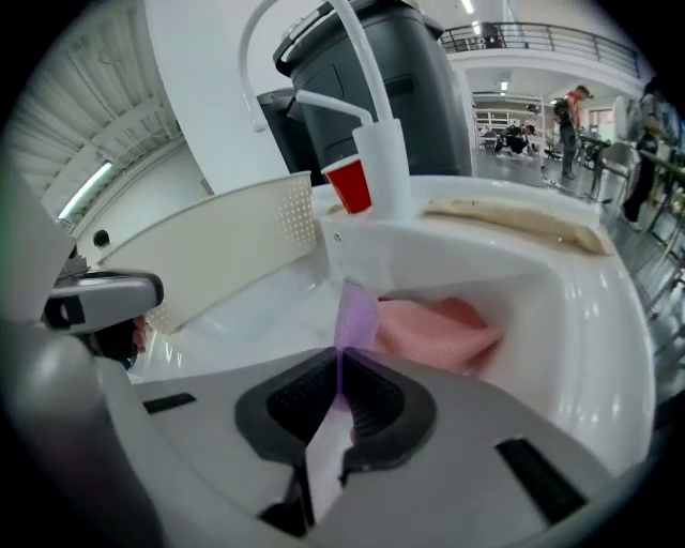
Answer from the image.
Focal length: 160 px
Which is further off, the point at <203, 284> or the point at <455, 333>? The point at <203, 284> is the farther one.
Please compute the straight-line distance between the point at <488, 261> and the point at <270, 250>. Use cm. Roughly 28 cm.
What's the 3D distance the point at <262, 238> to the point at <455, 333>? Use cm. Approximately 28 cm.
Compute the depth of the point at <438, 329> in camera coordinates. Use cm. Roughly 16 cm from the viewpoint.
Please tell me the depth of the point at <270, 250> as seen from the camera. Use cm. Somewhere near 24 cm.
